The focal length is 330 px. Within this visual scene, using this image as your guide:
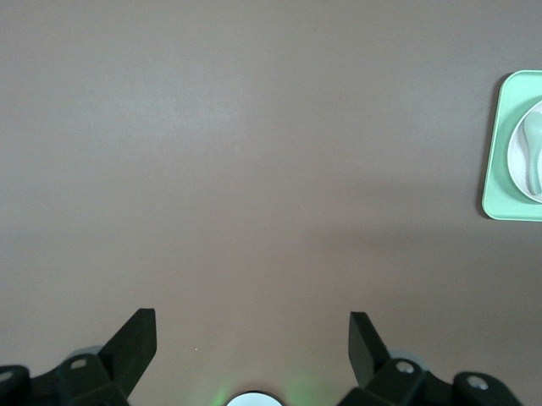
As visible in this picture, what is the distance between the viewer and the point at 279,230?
25.18 inches

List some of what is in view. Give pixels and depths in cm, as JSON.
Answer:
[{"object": "plate", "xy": [518, 161], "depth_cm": 59.1}]

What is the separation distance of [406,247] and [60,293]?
71.3cm

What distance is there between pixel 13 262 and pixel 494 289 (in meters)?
0.977

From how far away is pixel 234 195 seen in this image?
0.630m

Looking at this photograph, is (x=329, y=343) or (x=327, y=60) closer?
(x=327, y=60)

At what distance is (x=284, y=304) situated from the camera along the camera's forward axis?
667mm

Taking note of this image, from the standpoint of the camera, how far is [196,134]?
612 mm

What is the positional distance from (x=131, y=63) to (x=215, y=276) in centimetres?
43.0

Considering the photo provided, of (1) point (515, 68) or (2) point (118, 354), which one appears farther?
(1) point (515, 68)

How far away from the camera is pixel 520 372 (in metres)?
0.676

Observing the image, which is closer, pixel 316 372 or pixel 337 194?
pixel 337 194

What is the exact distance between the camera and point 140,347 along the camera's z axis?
133 millimetres

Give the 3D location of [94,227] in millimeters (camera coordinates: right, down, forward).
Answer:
(-358, 41, 652)

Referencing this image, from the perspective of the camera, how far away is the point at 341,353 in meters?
0.683

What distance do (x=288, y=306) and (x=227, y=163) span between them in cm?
31.2

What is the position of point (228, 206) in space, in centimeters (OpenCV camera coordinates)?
(-8.8, 0.0, 63.5)

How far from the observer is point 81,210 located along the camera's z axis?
2.121 feet
